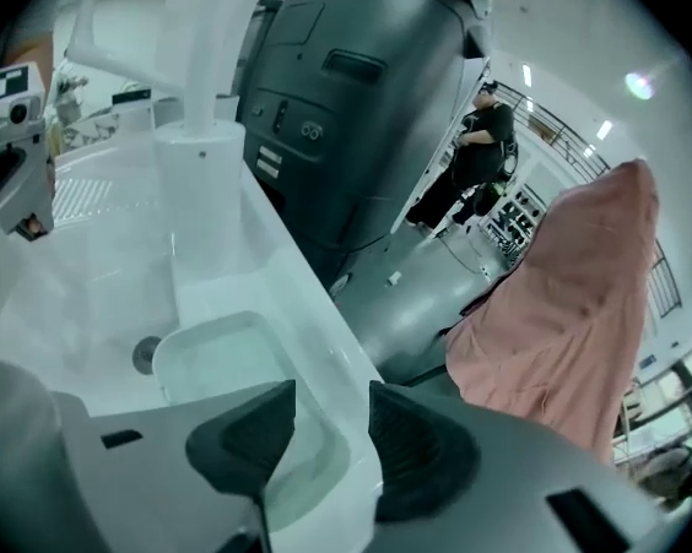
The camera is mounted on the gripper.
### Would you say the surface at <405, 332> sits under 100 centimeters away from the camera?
Yes

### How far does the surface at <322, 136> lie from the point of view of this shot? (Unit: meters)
Approximately 0.350 meters

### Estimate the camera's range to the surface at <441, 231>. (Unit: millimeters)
Approximately 1872 millimeters

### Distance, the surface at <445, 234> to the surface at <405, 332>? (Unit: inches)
Approximately 64.1 inches

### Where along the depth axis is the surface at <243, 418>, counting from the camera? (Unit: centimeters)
Approximately 4.7 centimeters

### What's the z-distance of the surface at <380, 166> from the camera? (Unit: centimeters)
Approximately 38.0 centimeters

